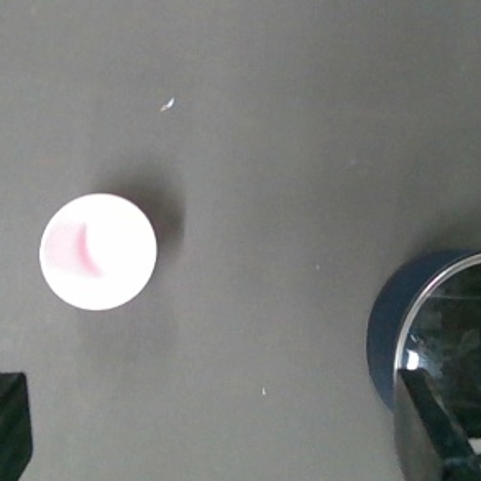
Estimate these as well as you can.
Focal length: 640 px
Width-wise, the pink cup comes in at 77 mm.
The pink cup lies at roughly 460 mm from the camera.
